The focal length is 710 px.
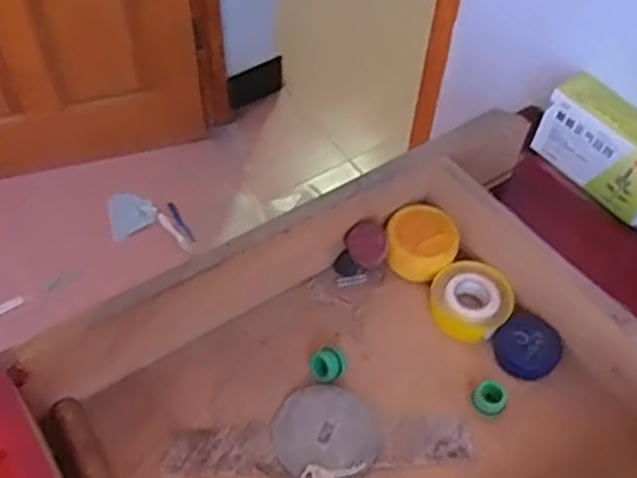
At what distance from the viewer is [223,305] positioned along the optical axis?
25.25 inches

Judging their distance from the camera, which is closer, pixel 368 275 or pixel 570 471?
pixel 570 471

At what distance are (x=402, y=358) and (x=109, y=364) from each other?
0.849 feet

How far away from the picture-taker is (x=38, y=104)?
1.963m

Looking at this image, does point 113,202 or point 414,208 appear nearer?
point 414,208

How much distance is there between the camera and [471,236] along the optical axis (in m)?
0.693

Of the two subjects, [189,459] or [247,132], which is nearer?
[189,459]

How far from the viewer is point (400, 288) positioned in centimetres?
69.4

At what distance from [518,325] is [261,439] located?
0.250 meters

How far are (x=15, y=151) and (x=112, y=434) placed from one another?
1.677 meters

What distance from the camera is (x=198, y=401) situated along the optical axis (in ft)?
1.994

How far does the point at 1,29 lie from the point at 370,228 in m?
1.484

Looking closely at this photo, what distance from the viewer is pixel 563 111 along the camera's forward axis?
0.785 metres

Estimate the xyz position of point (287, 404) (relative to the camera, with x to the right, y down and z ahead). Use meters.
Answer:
(-0.027, 0.143, 0.611)

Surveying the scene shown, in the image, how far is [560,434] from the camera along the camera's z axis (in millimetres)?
601

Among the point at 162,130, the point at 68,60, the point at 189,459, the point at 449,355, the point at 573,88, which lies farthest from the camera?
the point at 162,130

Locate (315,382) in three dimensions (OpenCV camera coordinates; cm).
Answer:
(-0.3, 12.6, 62.2)

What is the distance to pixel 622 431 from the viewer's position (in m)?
0.600

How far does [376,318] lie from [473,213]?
0.455 feet

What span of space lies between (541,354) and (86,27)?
154.2 centimetres

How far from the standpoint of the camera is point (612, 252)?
0.828m

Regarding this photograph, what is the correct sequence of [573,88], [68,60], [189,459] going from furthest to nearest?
[68,60] → [573,88] → [189,459]

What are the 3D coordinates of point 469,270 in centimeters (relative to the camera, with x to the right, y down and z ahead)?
(14.3, 3.0, 67.6)
